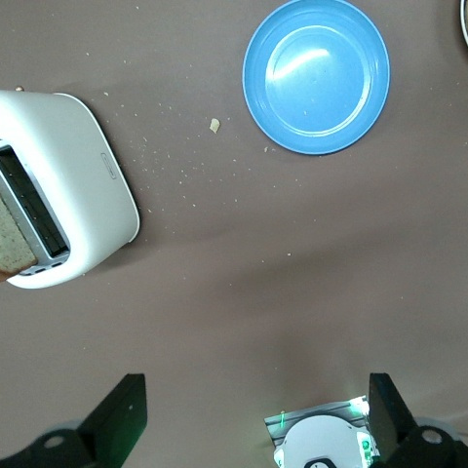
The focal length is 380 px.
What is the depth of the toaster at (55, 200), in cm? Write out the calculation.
True size ≈ 21.5 cm
Edges: (14, 90), (83, 273)
Apparent size = sqrt((83 - 14)^2 + (273 - 90)^2) = 196 px
Depth = focal length * true size / apparent size = 380 * 21.5 / 196 = 41.7 cm
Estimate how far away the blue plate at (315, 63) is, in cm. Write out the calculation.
True size ≈ 19.9 cm
Edges: (243, 77), (389, 77)
Apparent size = 389 - 243 = 146 px
Depth = focal length * true size / apparent size = 380 * 19.9 / 146 = 51.8 cm
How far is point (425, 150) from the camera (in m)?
0.563
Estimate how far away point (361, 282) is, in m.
0.626
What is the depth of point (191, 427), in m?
0.720
